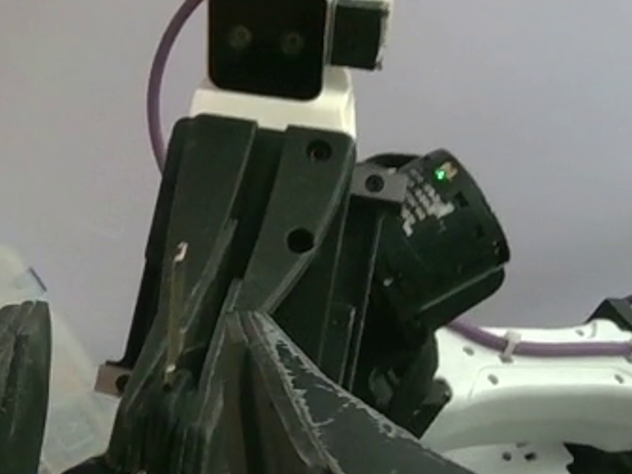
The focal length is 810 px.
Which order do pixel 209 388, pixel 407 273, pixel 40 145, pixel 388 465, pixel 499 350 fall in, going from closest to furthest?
pixel 388 465
pixel 209 388
pixel 407 273
pixel 499 350
pixel 40 145

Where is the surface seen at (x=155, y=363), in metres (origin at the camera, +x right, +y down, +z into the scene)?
(-0.036, 0.028, 0.178)

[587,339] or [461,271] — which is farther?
[587,339]

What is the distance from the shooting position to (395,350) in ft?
1.169

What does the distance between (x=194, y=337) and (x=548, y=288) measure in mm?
619

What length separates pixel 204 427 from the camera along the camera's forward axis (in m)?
0.173

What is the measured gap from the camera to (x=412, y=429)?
396mm

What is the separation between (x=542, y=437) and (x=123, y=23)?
1.674ft

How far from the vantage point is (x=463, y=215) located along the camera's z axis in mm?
332

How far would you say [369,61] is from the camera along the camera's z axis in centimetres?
28.2

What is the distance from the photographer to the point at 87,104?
751 millimetres

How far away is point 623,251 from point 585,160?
86 mm

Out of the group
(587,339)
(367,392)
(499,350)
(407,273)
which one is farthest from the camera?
(587,339)

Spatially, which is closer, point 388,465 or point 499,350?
point 388,465

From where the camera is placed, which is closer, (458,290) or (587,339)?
(458,290)

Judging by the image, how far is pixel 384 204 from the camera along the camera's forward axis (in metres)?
0.266

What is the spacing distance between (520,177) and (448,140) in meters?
0.069

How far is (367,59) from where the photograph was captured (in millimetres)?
282

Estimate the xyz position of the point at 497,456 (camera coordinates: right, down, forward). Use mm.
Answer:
(92, 114, 451)

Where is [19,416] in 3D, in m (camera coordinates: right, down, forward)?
(-0.045, 0.027, 0.118)

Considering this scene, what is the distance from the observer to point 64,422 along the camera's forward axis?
1.983 ft

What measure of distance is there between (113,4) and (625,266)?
51.5cm

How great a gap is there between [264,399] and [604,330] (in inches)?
16.44
